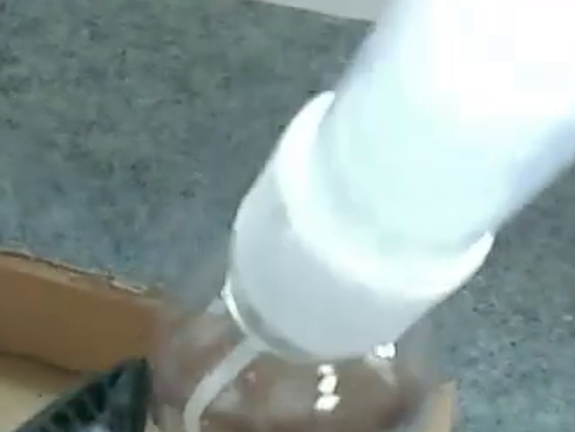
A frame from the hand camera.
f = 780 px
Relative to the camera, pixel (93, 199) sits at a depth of 233 millimeters.
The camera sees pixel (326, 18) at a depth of 291 millimeters.
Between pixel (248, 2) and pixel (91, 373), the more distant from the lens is pixel (248, 2).
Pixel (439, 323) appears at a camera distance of 218 millimeters.
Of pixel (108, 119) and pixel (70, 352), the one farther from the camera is pixel (108, 119).
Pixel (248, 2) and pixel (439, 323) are 144 millimeters apart.
